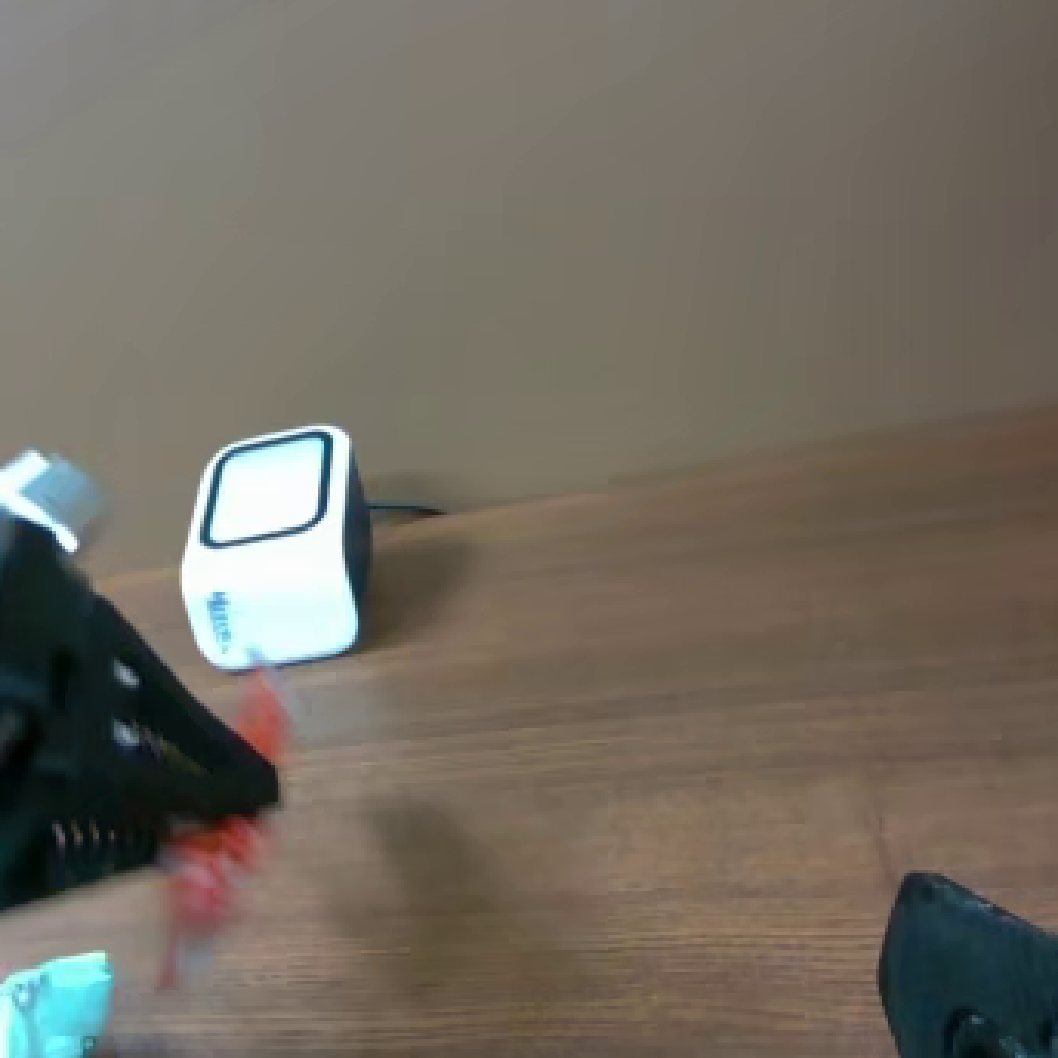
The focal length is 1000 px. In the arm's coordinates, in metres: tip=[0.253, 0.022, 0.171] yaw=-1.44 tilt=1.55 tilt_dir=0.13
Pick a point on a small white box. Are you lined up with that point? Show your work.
Small white box: at (276, 550)
Going straight down, the gripper lands: below the image
Offset right in the image ≈ -0.100 m
Offset up in the image ≈ 0.384 m
Image right, in the arm's axes = (cos(yaw), sin(yaw)) = (cos(-1.44), sin(-1.44)) = (0.130, -0.991)
Image up, in the arm's axes = (-sin(yaw), cos(yaw)) = (0.991, 0.130)
Move = offset right · image right + offset up · image up = -0.100 · (0.130, -0.991) + 0.384 · (0.991, 0.130) = (0.368, 0.149) m
Goal = tip + move = (0.253, 0.022) + (0.368, 0.149) = (0.621, 0.171) m
Distance to move = √(0.368² + 0.149²) = 0.397 m
Lined up (within 0.02 m)? 0.397 ≥ 0.02, so no
